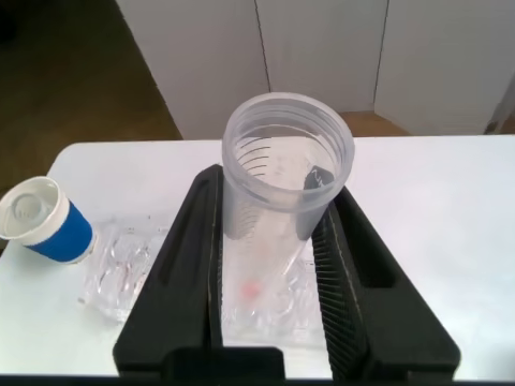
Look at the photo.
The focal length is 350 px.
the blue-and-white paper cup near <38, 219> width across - 0.070 m.
